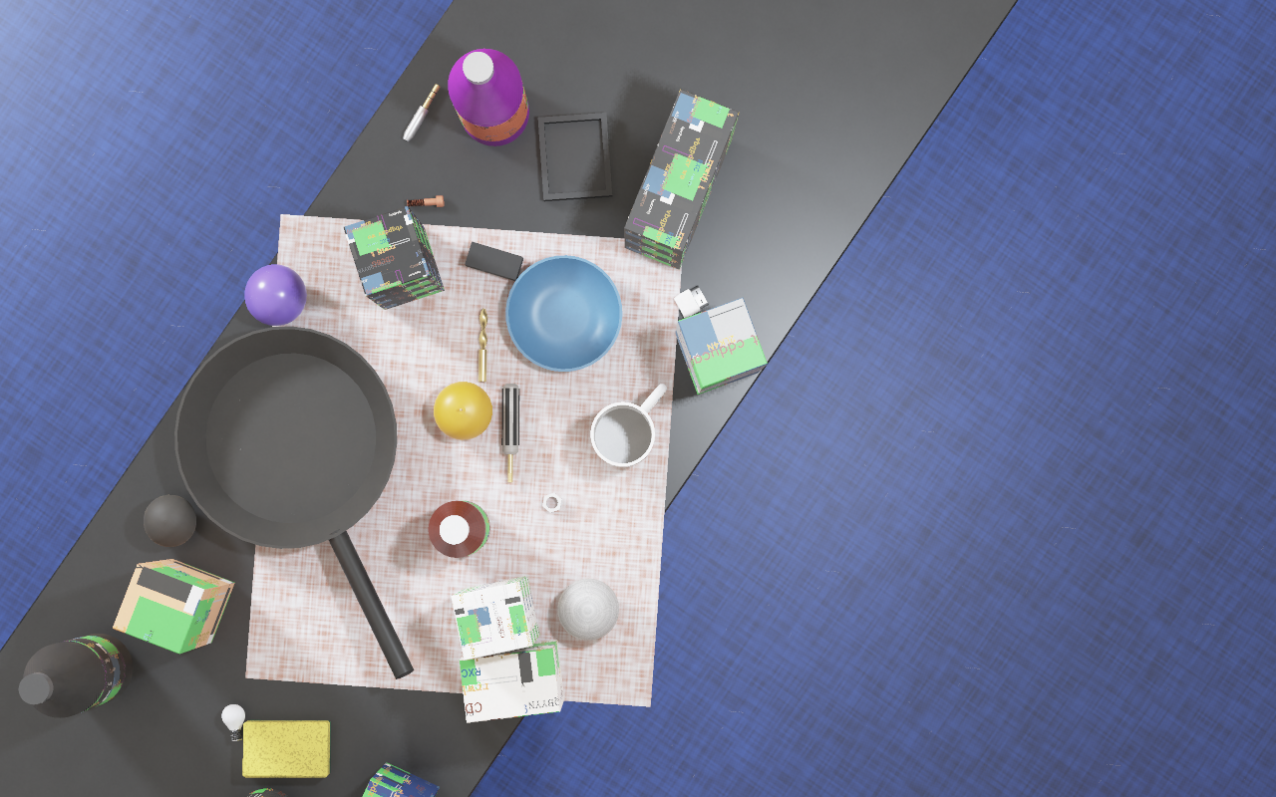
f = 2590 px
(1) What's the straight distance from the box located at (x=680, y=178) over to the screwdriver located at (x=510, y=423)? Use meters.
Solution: About 0.36 meters
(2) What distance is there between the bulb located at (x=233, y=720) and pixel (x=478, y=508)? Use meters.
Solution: About 0.35 meters
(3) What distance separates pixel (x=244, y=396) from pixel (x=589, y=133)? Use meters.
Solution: About 0.47 meters
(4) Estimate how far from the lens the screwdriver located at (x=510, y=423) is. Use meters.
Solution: About 2.81 meters
